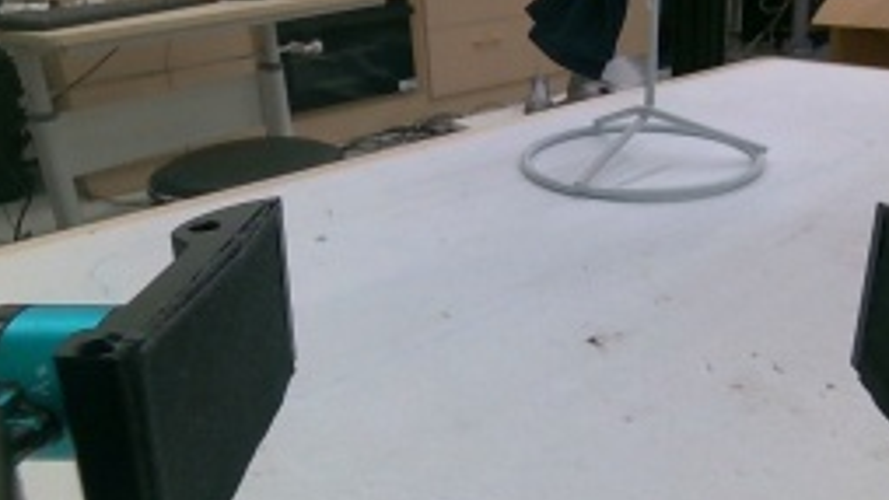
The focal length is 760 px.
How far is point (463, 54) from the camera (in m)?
3.095
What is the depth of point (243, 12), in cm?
144.0
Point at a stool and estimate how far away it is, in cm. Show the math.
Pixel: (229, 166)
Edges: (149, 184), (316, 143)
Size in pixels = √((316 - 149)² + (184 - 143)²) = 172 px
Actual size ≈ 27.9 cm
Distance from the camera = focal length × actual size / size in pixels = 760 × 27.9 / 172 = 123.3 cm
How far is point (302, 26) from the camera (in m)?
2.712
